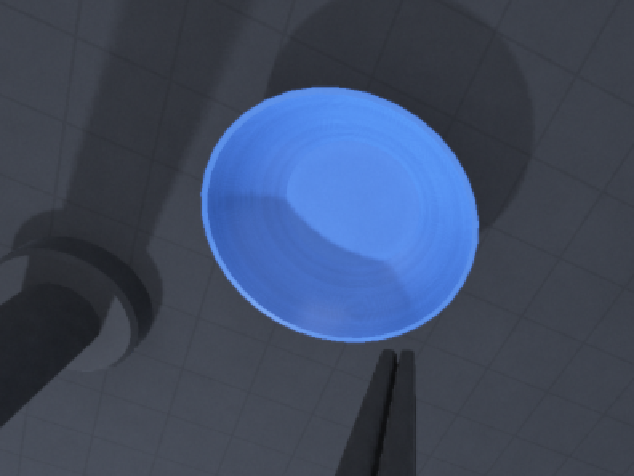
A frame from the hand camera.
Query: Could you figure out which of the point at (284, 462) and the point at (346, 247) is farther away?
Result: The point at (284, 462).
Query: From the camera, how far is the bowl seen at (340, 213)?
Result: Approx. 29.8 cm.
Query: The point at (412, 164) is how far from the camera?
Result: Approx. 27.0 cm.
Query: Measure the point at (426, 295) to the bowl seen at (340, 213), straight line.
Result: Approx. 6.9 cm.
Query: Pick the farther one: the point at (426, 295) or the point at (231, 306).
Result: The point at (231, 306).
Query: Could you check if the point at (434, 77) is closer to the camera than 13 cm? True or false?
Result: False.
